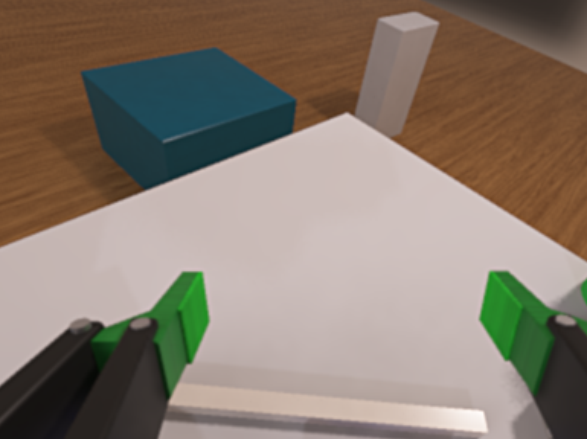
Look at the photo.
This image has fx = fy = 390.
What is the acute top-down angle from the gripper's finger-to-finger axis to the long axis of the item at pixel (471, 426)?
2 degrees
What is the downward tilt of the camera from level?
43 degrees
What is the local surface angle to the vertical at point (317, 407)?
90 degrees
